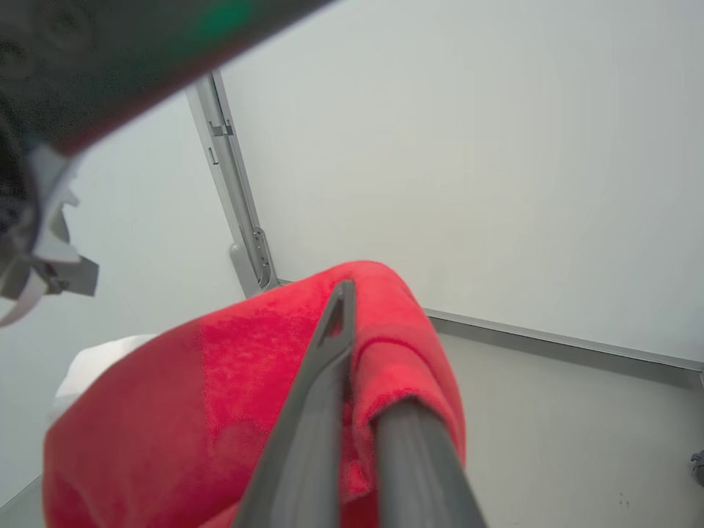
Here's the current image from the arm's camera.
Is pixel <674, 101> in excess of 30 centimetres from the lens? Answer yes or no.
Yes
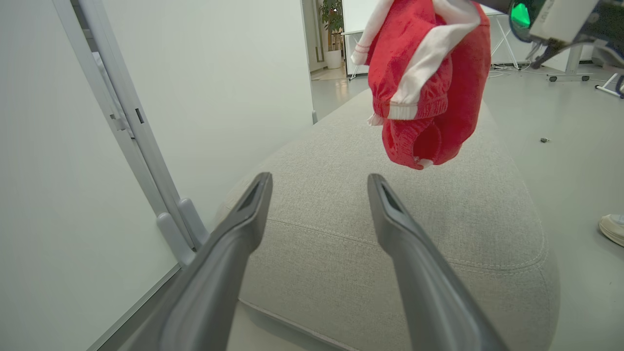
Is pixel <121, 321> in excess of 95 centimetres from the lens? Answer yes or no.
No
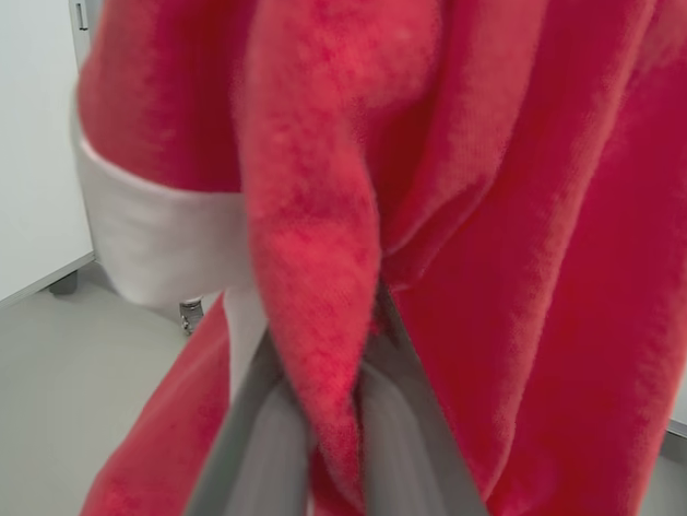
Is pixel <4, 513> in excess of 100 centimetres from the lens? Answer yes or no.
No
